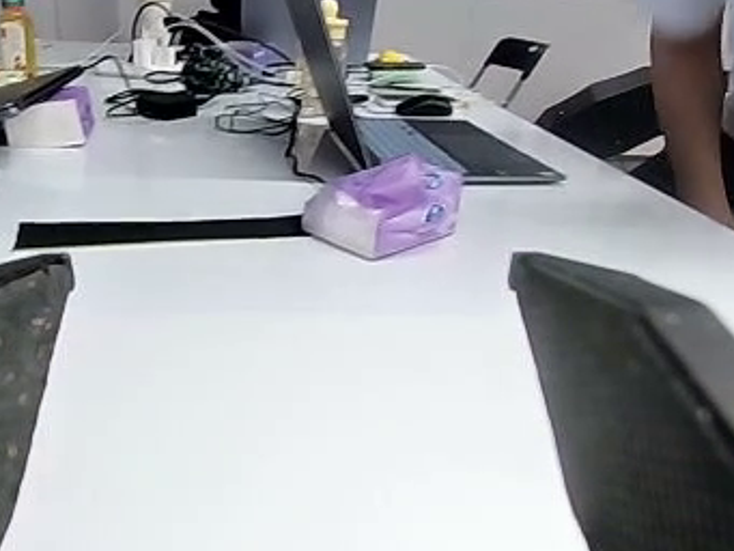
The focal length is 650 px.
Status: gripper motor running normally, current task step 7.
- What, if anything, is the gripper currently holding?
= The gripper is not holding anything.
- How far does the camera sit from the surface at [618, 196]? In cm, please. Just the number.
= 80.4
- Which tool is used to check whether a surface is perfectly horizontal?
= A spirit level
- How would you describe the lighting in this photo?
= The scene is brightly lit, and the table surface in the foreground looks nearly washed out.
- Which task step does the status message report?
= Step 7
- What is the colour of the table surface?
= White
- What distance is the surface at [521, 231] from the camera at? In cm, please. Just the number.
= 65.6
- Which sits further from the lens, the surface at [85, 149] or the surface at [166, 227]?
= surface at [85, 149]
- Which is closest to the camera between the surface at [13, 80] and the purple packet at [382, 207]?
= purple packet at [382, 207]
